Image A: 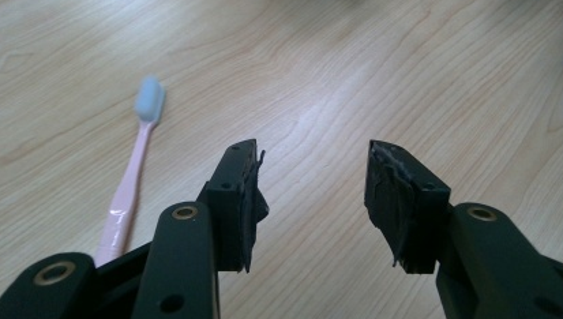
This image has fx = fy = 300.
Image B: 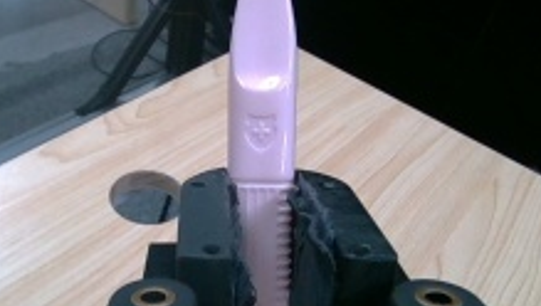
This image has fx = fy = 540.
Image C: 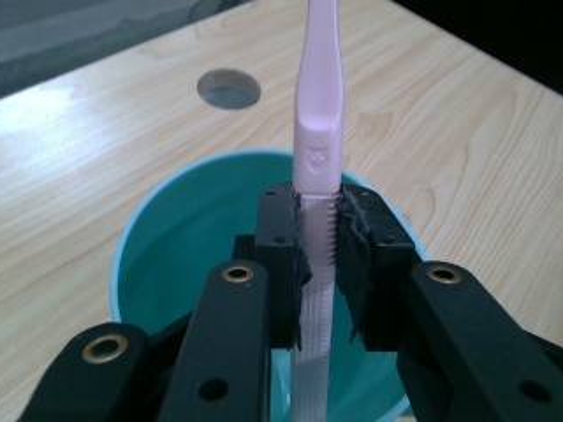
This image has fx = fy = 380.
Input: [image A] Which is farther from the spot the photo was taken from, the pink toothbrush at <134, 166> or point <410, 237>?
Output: The pink toothbrush at <134, 166>.
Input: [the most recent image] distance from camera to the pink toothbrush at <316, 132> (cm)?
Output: 8.9 centimeters.
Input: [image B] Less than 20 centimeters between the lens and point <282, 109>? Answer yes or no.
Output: Yes.
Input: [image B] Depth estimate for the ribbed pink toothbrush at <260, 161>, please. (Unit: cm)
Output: 9.2 centimeters.
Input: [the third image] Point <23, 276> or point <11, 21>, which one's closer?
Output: Point <23, 276>.
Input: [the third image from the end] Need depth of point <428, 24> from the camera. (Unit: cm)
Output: 23.7 centimeters.
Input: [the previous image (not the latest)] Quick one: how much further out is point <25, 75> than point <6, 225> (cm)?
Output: 122.2 centimeters.
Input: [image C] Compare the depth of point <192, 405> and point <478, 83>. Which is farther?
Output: Point <478, 83>.
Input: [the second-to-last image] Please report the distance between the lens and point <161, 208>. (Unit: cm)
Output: 34.9 centimeters.
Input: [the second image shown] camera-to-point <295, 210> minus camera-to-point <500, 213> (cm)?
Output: -31.9 centimeters.
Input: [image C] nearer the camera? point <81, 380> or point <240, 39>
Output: Point <81, 380>.
